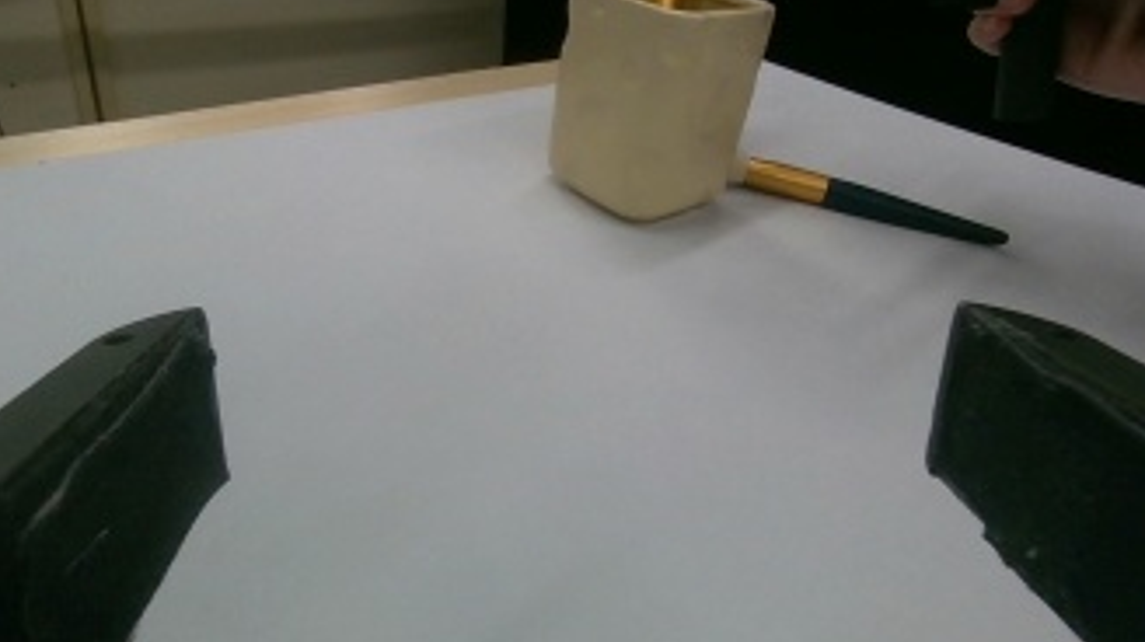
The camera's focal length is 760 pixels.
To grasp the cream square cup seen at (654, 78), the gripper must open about 9.6 centimetres.
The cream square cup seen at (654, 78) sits 35.1 centimetres from the camera.
